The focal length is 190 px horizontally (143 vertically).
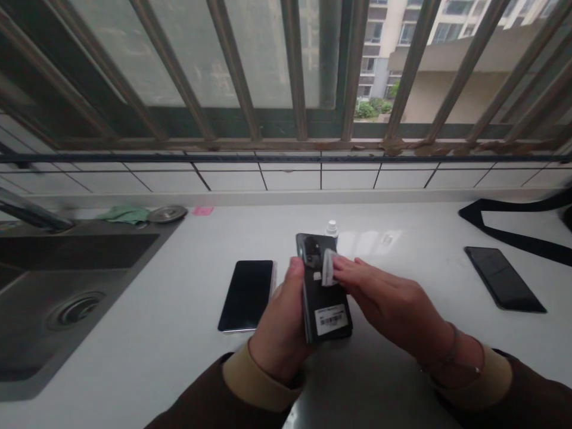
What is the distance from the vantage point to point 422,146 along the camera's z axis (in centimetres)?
38.7

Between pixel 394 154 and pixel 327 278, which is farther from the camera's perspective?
pixel 394 154

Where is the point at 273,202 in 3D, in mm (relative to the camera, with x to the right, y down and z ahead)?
(-29, -46, 560)

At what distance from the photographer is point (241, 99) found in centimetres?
38.6

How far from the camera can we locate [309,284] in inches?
8.91

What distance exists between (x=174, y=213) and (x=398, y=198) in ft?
2.015

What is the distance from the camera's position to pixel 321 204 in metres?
0.527

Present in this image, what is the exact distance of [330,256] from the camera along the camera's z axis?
255mm

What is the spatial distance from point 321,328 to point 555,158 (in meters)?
0.745

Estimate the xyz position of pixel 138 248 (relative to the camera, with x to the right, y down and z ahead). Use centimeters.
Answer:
(-30.9, 9.9, 49.4)

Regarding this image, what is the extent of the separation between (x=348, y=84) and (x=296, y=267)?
0.429 metres

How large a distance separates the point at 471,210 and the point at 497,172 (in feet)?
0.574

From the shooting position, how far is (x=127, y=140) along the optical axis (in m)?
0.493

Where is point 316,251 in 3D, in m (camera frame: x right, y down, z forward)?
(0.042, 0.067, 0.257)

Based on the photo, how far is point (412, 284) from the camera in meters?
0.203

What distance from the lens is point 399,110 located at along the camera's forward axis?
35.1 centimetres

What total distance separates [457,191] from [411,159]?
8.55 inches

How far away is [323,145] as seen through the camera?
16.64 inches

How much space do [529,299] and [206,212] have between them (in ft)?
2.429
